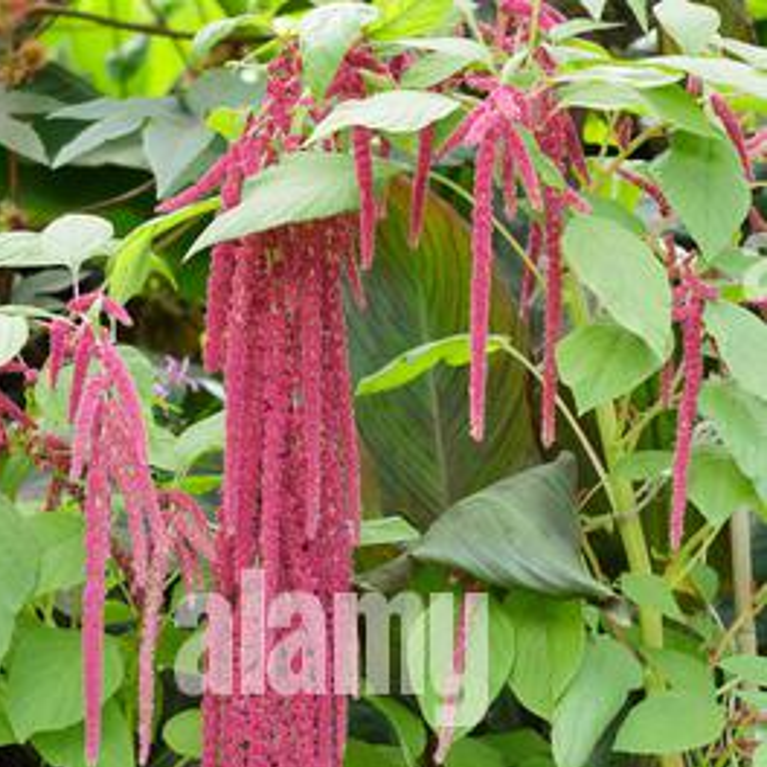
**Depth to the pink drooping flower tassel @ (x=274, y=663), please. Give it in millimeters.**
1626 millimeters

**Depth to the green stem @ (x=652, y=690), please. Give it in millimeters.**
1817 millimeters

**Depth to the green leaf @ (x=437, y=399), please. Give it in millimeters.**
1947 millimeters

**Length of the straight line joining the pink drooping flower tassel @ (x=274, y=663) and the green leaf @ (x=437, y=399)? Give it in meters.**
0.373 meters

